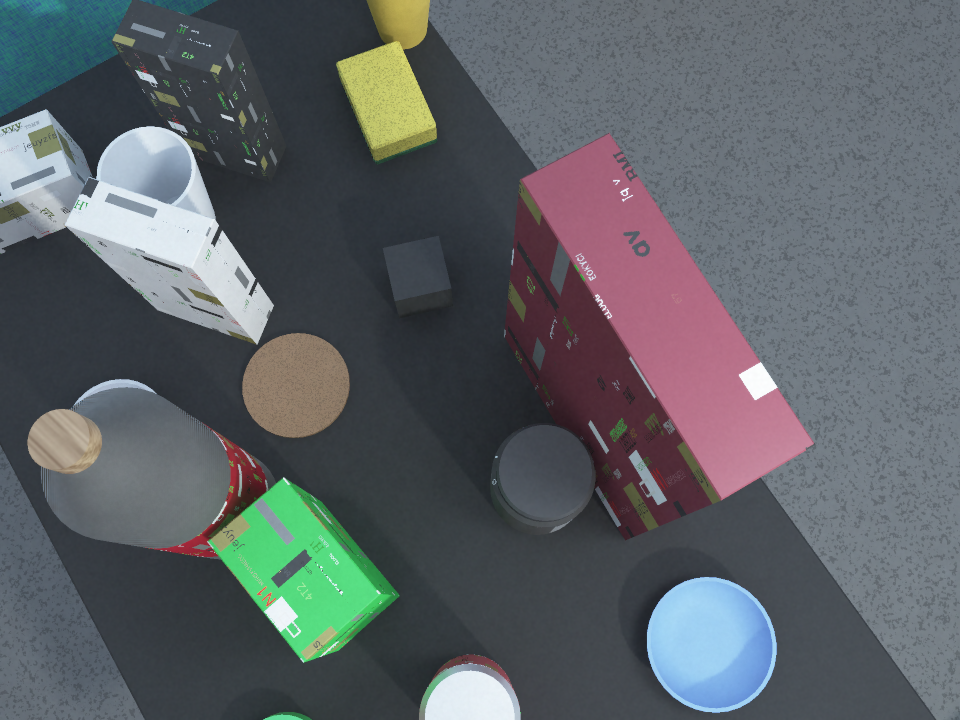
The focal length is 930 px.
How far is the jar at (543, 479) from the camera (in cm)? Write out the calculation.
True size ≈ 8.3 cm
Edges: (543, 423), (543, 534)
Size in pixels = 534 - 423 = 111 px
Distance = focal length × true size / size in pixels = 930 × 8.3 / 111 = 69.5 cm
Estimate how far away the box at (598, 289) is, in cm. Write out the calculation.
True size ≈ 19.5 cm
Edges: (530, 174), (723, 498)
Size in pixels = √((723 - 530)² + (498 - 174)²) = 377 px
Distance = focal length × true size / size in pixels = 930 × 19.5 / 377 = 48.1 cm
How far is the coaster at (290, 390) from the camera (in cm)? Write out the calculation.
True size ≈ 8.7 cm
Edges: (258, 423), (333, 348)
Size in pixels = √((333 - 258)² + (423 - 348)²) = 106 px
Distance = focal length × true size / size in pixels = 930 × 8.7 / 106 = 76.3 cm
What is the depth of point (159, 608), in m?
0.736
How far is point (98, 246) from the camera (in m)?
0.642
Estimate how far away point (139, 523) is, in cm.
51.4
